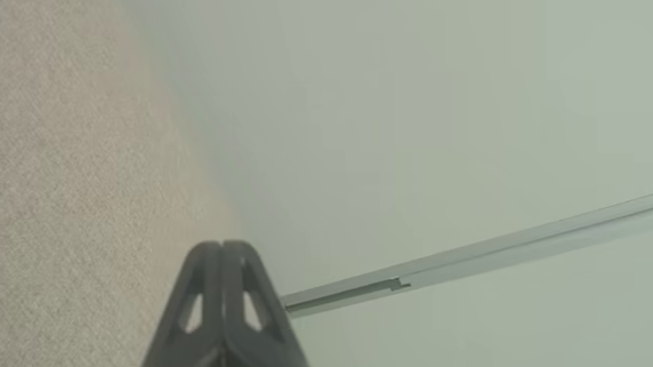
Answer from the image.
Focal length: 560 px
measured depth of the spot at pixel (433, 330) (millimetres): 1099
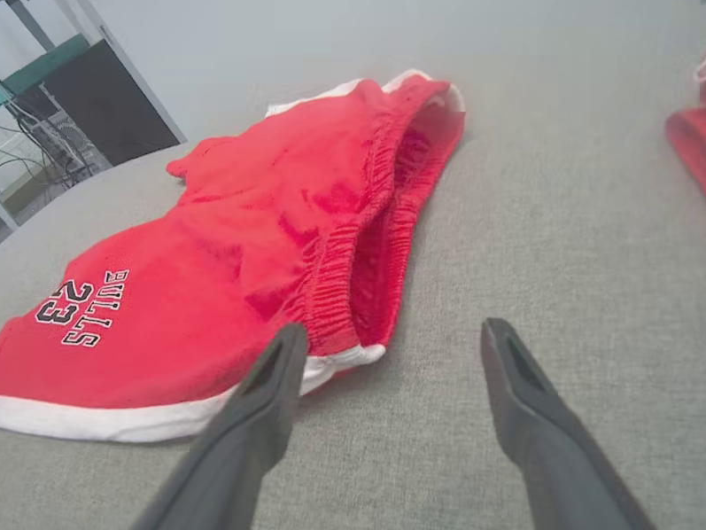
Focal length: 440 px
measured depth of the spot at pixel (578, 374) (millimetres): 154
